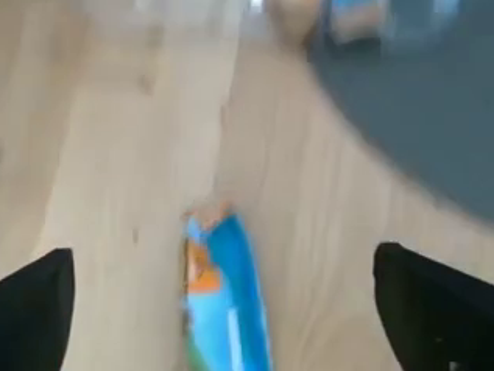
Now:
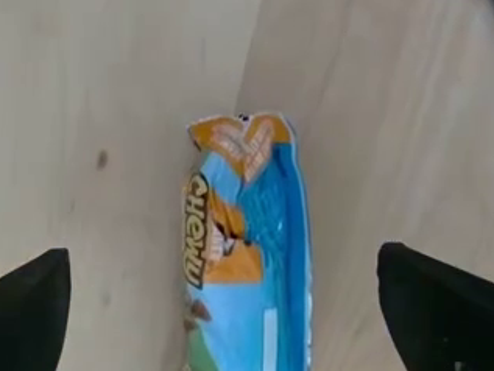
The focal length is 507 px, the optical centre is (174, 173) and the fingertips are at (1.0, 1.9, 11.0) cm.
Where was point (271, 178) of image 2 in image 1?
[227, 231]
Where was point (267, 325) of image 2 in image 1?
[230, 321]
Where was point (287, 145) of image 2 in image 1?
[235, 214]
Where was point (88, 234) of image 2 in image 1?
[125, 284]
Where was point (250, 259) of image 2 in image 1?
[213, 276]
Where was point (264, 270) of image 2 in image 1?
[223, 282]
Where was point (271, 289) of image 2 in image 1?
[230, 294]
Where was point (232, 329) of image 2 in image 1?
[207, 325]
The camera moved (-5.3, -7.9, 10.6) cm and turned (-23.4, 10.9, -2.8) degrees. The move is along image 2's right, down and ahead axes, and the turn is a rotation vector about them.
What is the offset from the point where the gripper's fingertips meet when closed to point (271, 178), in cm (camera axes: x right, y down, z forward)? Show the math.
In image 1: (227, 231)
Lens distortion: small
With the camera's turn undone = (227, 231) rotated by (23.4, -10.9, 2.8) degrees = (131, 19)
Shift in y = 19 - 178 = -159 px
Pixels from centre = 19 - 173 = -154 px
Depth = (focal length · move down - pixels from centre · move ahead) / shift = (507 · (-7.9) - (-154) · 10.6) / (-159) = (-4005.3 - (-1632.4)) / (-159) = -2372.9 / (-159) = 14.9 cm
Right of the camera = (x - centre x) · depth / focal length = (271 - 174) · 14.9 / 507 = 2.9 cm
Down from the camera = (y - centre y) · depth / focal length = (178 - 173) · 14.9 / 507 = 0.1 cm
Offset = (right, down, depth) - fingertips = (2.9, 0.1, 14.9) - (1.0, 1.9, 11.0) = (1.9, -1.8, 3.9) cm
Between the fingers? no
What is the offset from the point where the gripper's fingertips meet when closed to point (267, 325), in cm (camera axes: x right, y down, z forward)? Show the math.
In image 1: (230, 321)
Lens distortion: small
With the camera's turn undone = (230, 321) rotated by (23.4, -10.9, 2.8) degrees = (130, 109)
Shift in y = 109 - 325 = -216 px
Pixels from centre = 109 - 173 = -64 px
Depth = (focal length · move down - pixels from centre · move ahead) / shift = (507 · (-7.9) - (-64) · 10.6) / (-216) = (-4005.3 - (-678.4)) / (-216) = -3326.9 / (-216) = 15.4 cm
Right of the camera = (x - centre x) · depth / focal length = (267 - 174) · 15.4 / 507 = 2.8 cm
Down from the camera = (y - centre y) · depth / focal length = (325 - 173) · 15.4 / 507 = 4.6 cm
Offset = (right, down, depth) - fingertips = (2.8, 4.6, 15.4) - (1.0, 1.9, 11.0) = (1.8, 2.7, 4.4) cm
Between the fingers? no
